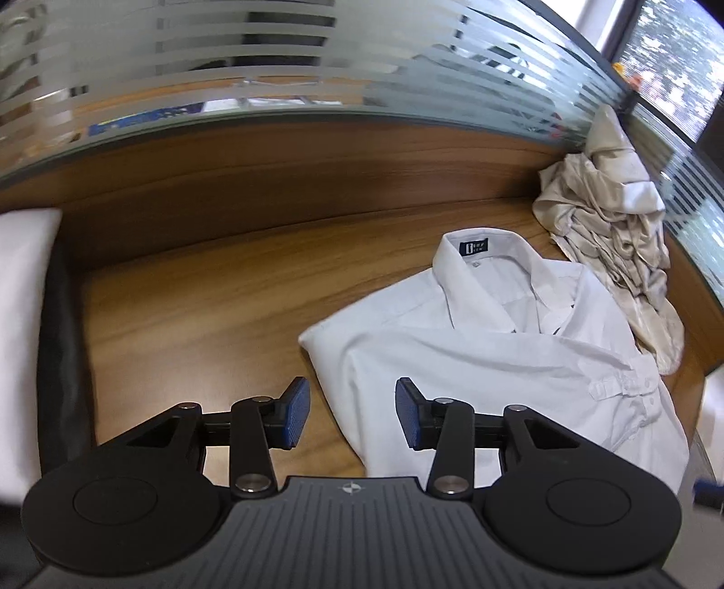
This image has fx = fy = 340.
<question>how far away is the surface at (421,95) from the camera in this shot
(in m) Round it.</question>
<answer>0.34m.</answer>
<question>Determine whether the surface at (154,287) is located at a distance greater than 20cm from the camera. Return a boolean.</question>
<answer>True</answer>
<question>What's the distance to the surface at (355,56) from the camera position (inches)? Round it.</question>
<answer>11in.</answer>
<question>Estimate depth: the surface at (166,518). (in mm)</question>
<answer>45mm.</answer>
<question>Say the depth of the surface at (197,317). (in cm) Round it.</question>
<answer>29cm.</answer>
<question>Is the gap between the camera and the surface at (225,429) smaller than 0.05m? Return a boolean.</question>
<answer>False</answer>
